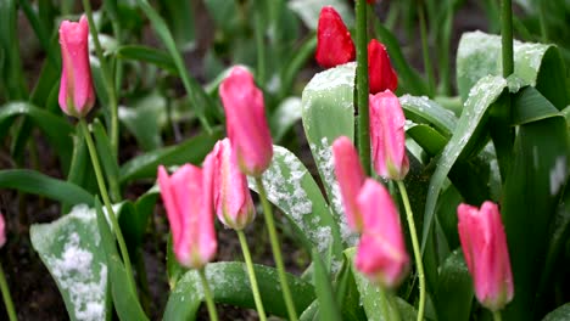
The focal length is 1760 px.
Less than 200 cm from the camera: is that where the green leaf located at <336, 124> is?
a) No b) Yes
b) Yes
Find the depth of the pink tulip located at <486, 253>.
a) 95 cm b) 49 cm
a) 95 cm
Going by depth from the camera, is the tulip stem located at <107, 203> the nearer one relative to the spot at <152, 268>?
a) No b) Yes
b) Yes
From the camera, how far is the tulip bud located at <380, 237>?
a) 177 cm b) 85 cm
b) 85 cm
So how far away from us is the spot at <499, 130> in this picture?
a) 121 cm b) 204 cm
a) 121 cm
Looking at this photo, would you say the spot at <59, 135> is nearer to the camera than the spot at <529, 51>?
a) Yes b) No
b) No
